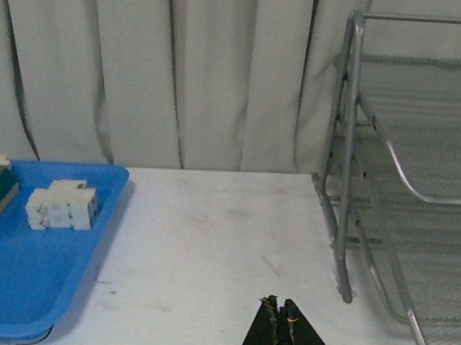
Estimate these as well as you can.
Q: Hey, can you tell me if the white blocky component is narrower than 5 cm? Reply YES or NO.
A: NO
Q: Which direction must the white blocky component be moved, horizontally, to be centred in the photograph?
A: right
